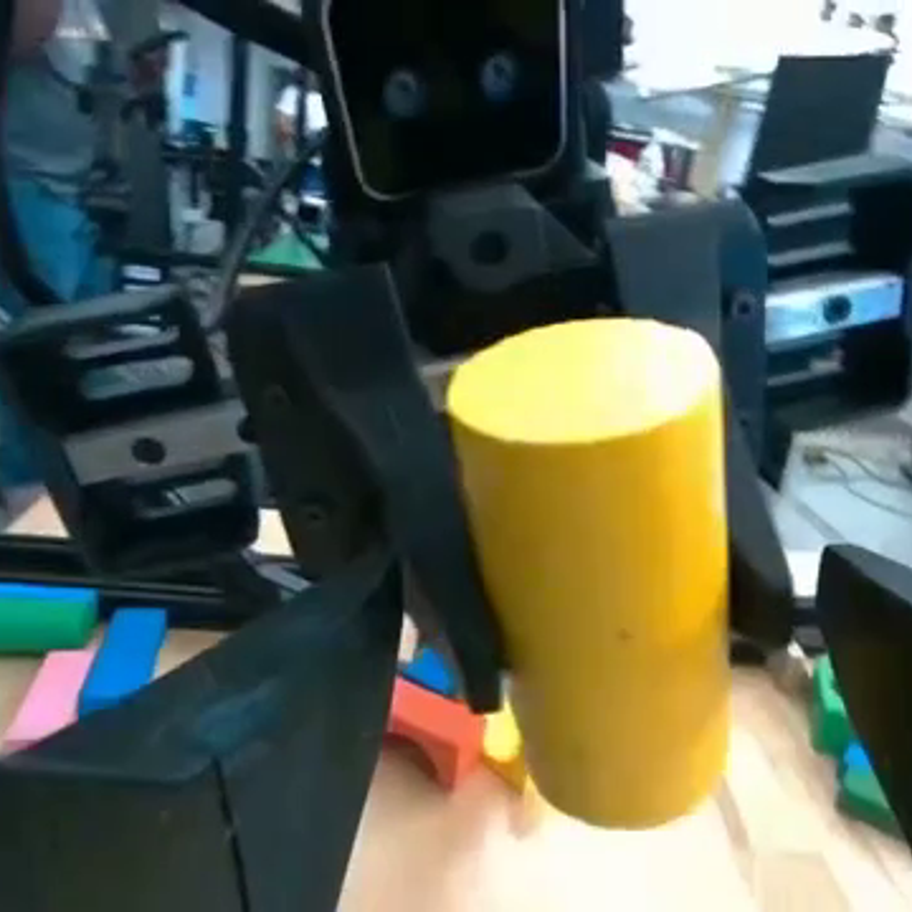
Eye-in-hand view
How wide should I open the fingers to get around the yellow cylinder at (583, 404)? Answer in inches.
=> 1.0 inches.
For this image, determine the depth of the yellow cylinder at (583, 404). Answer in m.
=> 0.080 meters.
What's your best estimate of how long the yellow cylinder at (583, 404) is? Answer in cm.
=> 5.9 centimeters.
